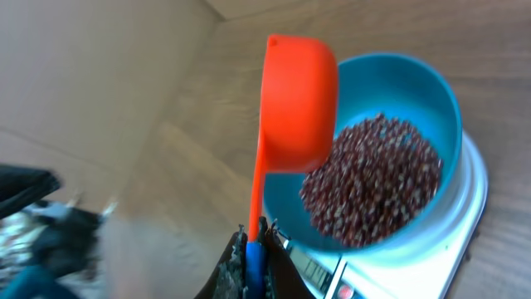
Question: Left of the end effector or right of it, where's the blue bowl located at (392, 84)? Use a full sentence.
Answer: In this image, the blue bowl sits on the gripper's right.

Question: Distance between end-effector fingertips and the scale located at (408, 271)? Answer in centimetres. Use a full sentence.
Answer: From the end effector fingertips to the scale it is 17.7 cm.

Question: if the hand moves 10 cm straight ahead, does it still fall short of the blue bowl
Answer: Yep.

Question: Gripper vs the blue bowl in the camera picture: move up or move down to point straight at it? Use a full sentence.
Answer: Going by the hand-eye camera, the hand must shift toward the blue bowl up.

